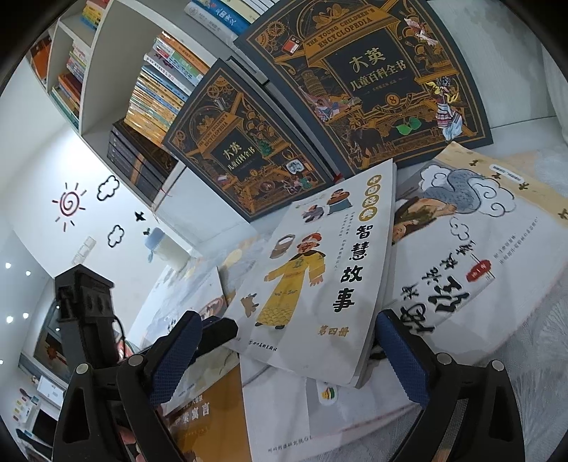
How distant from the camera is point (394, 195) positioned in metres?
0.177

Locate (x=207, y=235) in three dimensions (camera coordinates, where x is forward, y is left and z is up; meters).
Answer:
(0.568, 0.216, 0.043)

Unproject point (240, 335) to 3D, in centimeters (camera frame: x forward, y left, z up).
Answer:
(18.3, 4.1, -7.5)

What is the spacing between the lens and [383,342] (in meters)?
0.094

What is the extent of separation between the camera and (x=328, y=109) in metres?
0.198

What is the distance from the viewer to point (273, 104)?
0.223 meters

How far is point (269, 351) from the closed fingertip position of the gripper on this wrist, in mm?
43

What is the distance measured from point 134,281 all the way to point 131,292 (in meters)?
0.091

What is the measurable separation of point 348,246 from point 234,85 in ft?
0.761

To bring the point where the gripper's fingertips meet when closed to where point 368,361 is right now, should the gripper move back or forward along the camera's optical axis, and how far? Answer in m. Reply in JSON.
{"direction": "back", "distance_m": 0.028}

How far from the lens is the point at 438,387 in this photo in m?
0.049

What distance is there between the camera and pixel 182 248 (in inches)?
23.01

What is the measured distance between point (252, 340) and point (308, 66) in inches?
10.53

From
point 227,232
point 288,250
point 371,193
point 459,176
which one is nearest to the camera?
point 459,176

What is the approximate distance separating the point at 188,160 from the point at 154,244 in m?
0.305

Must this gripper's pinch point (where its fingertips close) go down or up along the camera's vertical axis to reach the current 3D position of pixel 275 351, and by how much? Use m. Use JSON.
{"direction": "down", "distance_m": 0.034}

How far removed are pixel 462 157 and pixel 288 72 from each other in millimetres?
198

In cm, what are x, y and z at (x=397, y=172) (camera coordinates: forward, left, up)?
(21.4, -12.6, 9.0)

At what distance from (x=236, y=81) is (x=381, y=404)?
1.062 ft

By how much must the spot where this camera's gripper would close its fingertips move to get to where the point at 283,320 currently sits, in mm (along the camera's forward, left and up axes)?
(32, 4, -16)

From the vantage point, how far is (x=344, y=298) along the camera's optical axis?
136mm

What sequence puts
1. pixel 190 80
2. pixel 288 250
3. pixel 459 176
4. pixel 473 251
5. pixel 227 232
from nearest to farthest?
pixel 473 251 < pixel 459 176 < pixel 288 250 < pixel 190 80 < pixel 227 232

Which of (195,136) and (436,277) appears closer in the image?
(436,277)

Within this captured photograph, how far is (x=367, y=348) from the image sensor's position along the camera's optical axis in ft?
0.338

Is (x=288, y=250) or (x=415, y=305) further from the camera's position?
(x=288, y=250)

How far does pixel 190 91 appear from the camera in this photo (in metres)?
0.292
